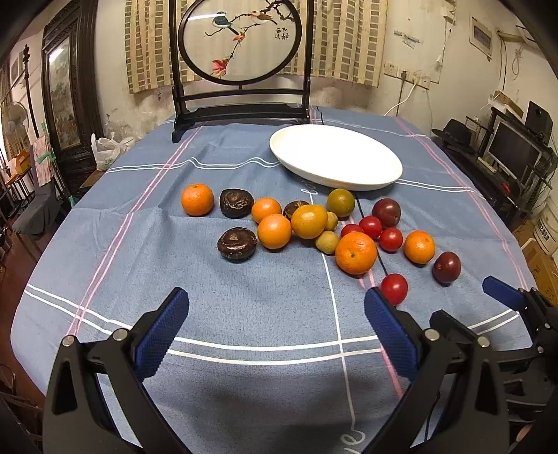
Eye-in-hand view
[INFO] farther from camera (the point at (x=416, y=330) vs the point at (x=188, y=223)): the point at (x=188, y=223)
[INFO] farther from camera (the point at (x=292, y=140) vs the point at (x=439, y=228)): the point at (x=292, y=140)
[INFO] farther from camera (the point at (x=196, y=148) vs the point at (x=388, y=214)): the point at (x=196, y=148)
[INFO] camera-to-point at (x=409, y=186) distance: 352 millimeters
